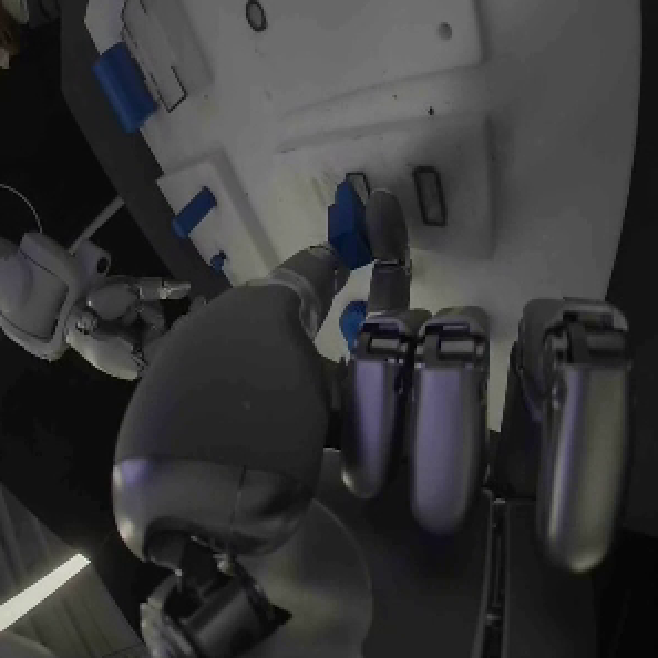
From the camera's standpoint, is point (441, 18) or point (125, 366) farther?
point (125, 366)

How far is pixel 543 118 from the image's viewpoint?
73 mm

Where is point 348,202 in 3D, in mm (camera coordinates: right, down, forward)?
(9, -45, 131)

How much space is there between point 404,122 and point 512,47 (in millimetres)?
49

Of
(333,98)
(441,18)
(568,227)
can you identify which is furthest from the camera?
(333,98)

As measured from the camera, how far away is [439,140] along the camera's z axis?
9.6 centimetres

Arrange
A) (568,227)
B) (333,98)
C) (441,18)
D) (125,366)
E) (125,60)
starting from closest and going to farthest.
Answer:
1. (441,18)
2. (568,227)
3. (333,98)
4. (125,60)
5. (125,366)

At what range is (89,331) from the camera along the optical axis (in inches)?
10.49

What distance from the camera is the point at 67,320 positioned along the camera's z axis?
262 mm

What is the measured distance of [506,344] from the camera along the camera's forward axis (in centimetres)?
15.7

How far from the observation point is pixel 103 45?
0.194 meters

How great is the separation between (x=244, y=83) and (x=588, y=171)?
16.8 centimetres

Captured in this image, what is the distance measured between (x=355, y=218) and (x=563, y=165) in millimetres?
86

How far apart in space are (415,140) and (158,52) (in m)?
0.166

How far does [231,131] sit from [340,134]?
94 millimetres

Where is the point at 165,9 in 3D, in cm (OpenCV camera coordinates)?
(-9.8, -14.4, 11.8)

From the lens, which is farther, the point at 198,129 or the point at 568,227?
the point at 198,129

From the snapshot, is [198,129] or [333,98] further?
[198,129]

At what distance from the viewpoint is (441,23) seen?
2.66 inches

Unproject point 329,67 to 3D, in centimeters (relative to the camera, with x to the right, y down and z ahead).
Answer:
(0.0, -8.2, 10.1)

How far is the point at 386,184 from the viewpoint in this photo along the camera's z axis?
12.6cm

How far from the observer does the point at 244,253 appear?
10.51 inches

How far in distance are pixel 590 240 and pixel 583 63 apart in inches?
2.18
